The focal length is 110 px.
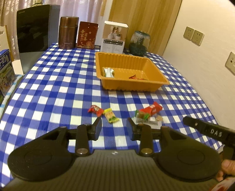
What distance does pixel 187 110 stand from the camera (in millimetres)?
390

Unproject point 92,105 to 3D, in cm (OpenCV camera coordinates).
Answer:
(-6.3, 3.6, 30.0)

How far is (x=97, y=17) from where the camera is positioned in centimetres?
120.9

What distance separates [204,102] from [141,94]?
16.85 inches

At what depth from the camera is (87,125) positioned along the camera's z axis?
0.096m

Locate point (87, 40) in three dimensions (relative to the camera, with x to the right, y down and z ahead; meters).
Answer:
(-0.160, -0.310, 0.582)

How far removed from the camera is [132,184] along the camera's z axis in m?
0.035

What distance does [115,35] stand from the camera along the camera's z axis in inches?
21.82

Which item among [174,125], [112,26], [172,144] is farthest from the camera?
[112,26]

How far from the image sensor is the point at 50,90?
0.313 m

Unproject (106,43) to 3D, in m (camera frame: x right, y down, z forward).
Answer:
(-0.045, -0.284, 0.586)

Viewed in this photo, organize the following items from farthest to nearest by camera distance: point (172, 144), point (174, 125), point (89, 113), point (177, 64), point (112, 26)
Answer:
point (177, 64) > point (112, 26) > point (174, 125) > point (89, 113) > point (172, 144)

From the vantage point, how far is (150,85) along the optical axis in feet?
1.289

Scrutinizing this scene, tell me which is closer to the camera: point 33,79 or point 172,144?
point 172,144

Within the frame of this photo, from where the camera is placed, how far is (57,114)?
0.260 m

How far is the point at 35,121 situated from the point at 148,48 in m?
0.865

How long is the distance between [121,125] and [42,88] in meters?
0.278

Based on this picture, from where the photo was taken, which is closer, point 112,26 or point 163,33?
point 112,26

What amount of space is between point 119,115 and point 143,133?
0.767 ft

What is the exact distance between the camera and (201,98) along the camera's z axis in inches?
19.53

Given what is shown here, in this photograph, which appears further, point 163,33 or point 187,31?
point 163,33

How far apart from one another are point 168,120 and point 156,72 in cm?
22.3

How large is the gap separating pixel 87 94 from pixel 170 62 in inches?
28.66
